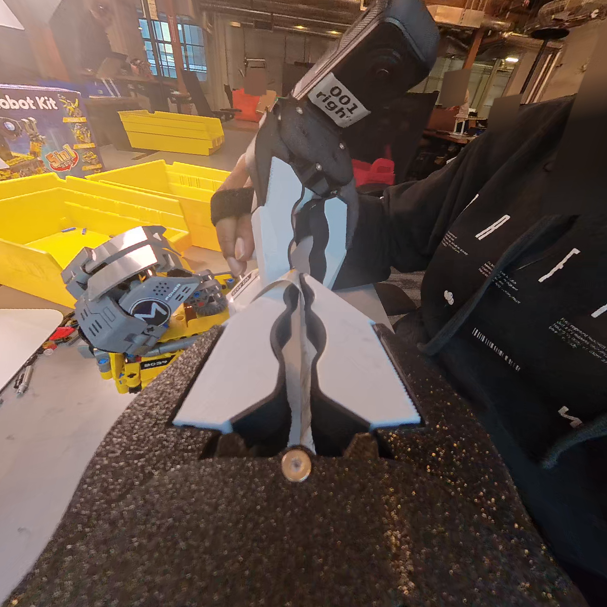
Query: Which one is closer to the lens, the spot at column 36, row 465 or the spot at column 19, row 393, in this image?
Result: The spot at column 36, row 465 is nearer the lens.
Query: Tell me the distance from the camera to the spot at column 7, row 198. Use m.
Result: The camera is 0.432 m from the spot at column 7, row 198.
Query: How far away does the spot at column 483, row 33 sit from the point where this was shot? Use m.
Result: Maybe 4.638 m.
